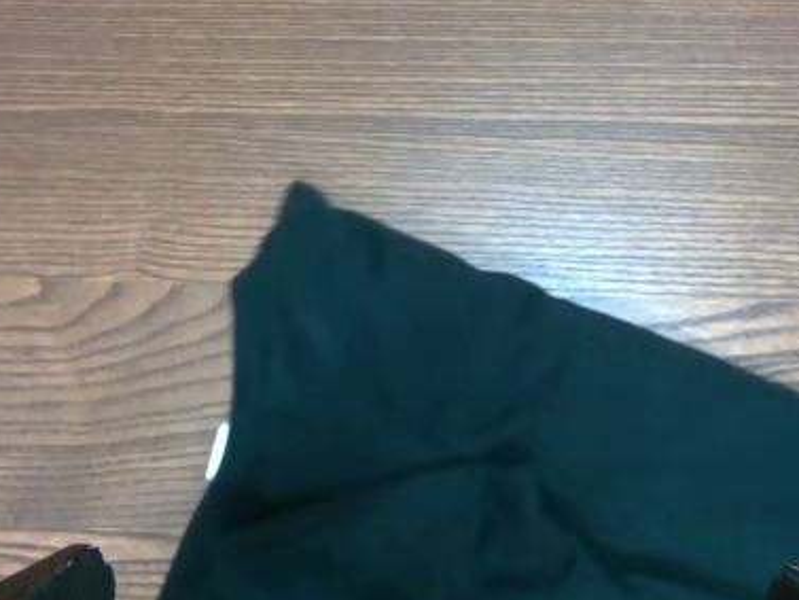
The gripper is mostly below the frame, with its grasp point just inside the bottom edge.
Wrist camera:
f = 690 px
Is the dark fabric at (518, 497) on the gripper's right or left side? Right
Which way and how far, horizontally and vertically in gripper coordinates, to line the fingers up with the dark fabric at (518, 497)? Right by 0.036 m, down by 0.138 m
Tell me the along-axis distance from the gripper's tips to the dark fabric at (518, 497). About 0.192 m
